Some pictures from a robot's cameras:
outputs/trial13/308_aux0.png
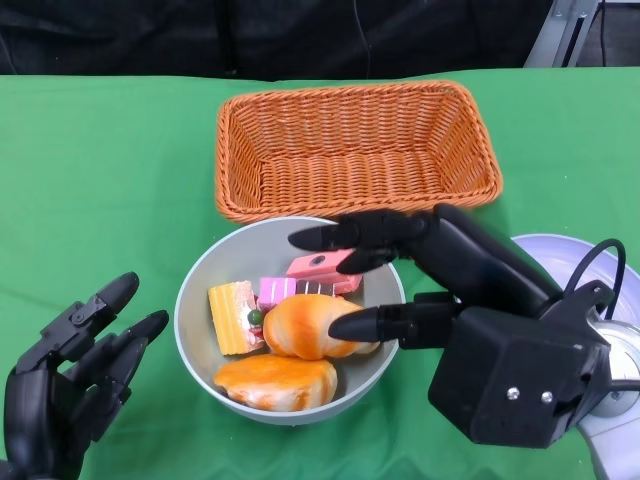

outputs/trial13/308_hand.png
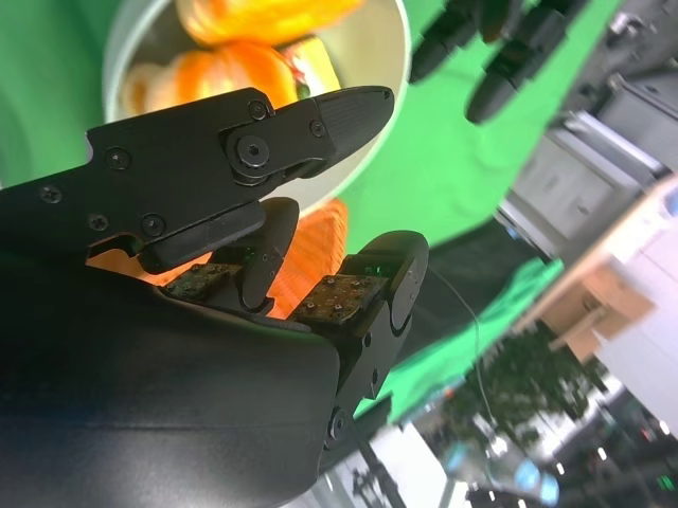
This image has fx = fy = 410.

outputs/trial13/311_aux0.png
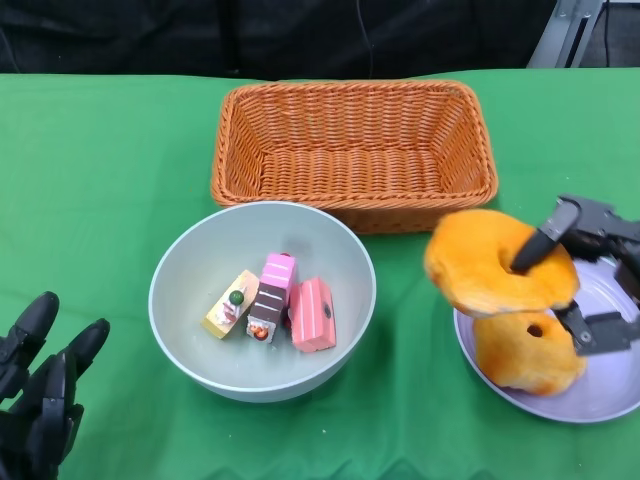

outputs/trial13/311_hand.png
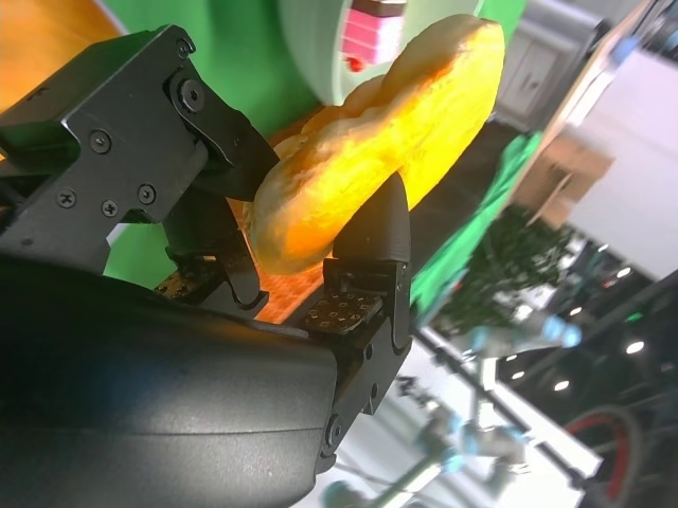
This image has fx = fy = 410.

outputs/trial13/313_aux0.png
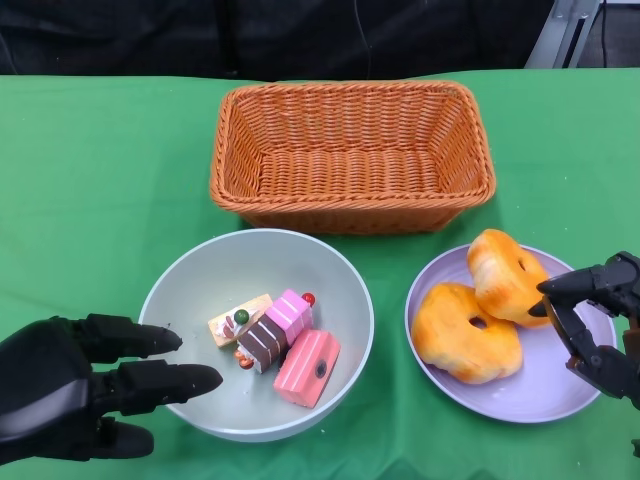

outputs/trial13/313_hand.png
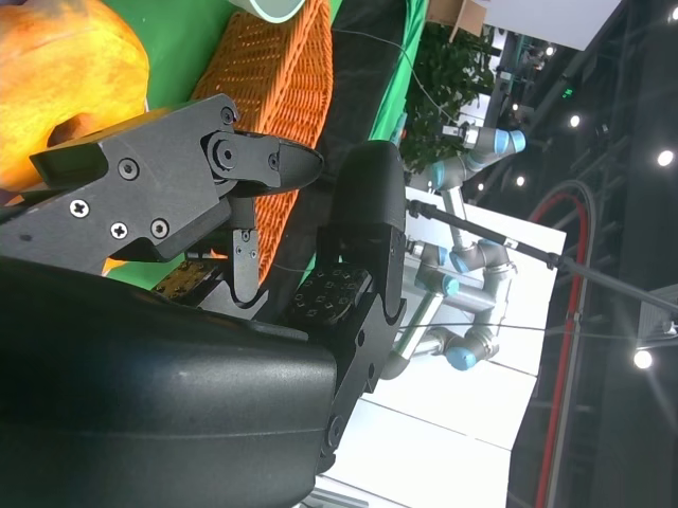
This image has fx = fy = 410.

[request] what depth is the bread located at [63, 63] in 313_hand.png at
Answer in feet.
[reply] Maybe 0.6 ft.
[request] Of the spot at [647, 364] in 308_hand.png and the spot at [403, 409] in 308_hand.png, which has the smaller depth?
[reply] The spot at [403, 409] in 308_hand.png is nearer.
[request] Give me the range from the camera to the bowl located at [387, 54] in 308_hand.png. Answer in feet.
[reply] Maybe 1.0 ft.
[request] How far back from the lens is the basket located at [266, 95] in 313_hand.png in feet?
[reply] The basket located at [266, 95] in 313_hand.png sits about 1.1 ft away.
